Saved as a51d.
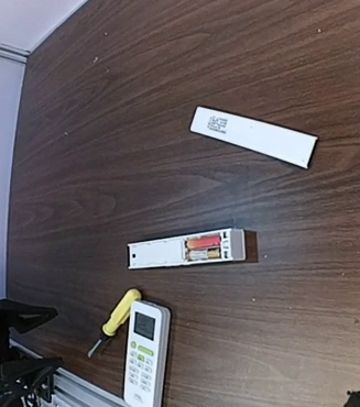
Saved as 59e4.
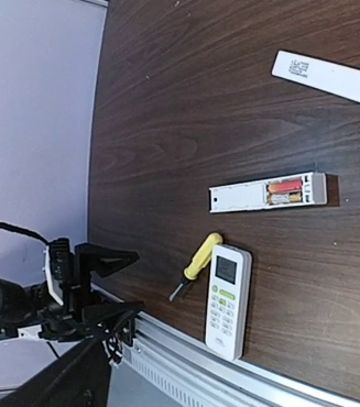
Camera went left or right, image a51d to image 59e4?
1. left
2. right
1.
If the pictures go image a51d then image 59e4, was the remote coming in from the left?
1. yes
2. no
1.
